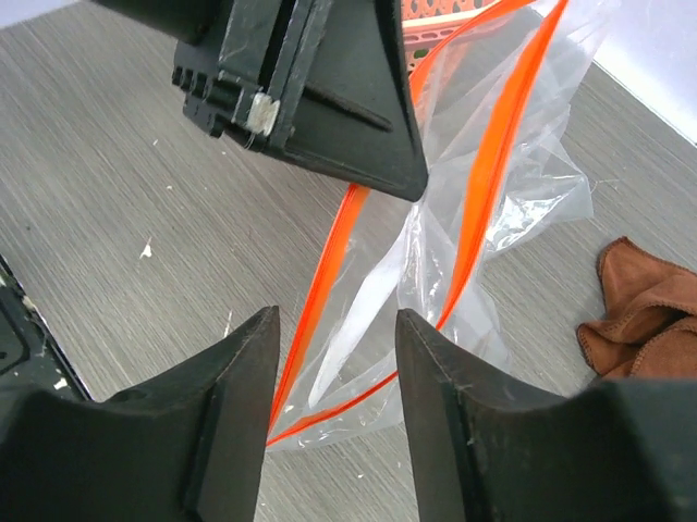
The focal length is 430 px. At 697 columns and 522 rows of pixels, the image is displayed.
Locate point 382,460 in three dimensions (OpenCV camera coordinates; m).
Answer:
(0.033, 0.159, 0.347)

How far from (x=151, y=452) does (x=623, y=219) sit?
549 millimetres

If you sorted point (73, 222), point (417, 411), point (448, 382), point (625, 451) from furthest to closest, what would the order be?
point (73, 222)
point (417, 411)
point (448, 382)
point (625, 451)

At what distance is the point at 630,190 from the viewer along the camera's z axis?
496 millimetres

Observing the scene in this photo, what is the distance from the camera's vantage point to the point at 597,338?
0.402m

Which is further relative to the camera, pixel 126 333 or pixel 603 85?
pixel 603 85

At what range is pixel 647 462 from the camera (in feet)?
0.105

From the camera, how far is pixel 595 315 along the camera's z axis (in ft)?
1.396

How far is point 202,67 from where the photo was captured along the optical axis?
0.391ft

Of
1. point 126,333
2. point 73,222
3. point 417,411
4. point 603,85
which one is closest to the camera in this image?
point 417,411

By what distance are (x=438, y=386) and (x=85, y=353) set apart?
35.2cm

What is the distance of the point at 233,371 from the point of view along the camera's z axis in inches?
3.57

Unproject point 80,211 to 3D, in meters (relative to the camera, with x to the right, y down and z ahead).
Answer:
(-0.243, -0.050, 0.393)

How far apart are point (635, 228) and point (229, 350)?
51.8cm

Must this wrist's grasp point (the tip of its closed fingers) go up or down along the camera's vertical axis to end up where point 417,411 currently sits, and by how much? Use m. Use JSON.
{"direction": "down", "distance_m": 0.020}

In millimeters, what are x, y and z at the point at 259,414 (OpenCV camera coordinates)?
(-22, 40, 114)

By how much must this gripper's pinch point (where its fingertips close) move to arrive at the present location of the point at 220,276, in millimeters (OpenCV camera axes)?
(-109, -8, 238)

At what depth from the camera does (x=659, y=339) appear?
364 millimetres

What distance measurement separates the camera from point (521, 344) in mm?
403

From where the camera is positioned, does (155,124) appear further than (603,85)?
No

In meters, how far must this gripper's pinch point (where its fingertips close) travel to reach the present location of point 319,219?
0.283

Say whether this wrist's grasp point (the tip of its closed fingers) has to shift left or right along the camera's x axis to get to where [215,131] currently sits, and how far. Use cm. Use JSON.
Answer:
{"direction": "left", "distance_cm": 3.5}

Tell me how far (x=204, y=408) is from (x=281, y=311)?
31.3 cm

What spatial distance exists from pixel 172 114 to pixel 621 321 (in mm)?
481

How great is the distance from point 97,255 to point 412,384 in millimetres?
358

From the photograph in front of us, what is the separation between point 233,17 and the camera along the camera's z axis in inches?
3.86

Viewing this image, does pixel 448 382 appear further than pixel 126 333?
No
